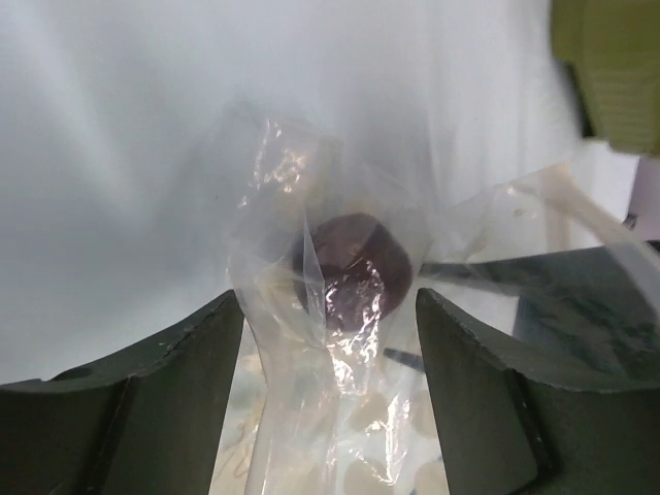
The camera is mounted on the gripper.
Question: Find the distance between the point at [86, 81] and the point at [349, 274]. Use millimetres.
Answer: Straight line: 121 mm.

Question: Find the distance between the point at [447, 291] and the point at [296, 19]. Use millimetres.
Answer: Straight line: 169 mm.

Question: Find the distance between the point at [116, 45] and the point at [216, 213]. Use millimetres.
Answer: Straight line: 64 mm.

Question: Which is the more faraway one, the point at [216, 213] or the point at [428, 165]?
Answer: It's the point at [428, 165].

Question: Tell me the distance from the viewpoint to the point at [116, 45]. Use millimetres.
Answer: I'd estimate 119 mm.

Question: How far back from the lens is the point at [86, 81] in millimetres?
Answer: Around 116 mm.

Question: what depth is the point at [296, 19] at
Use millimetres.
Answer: I'd estimate 157 mm.

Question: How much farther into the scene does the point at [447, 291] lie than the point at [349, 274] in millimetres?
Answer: 61 mm more distance.

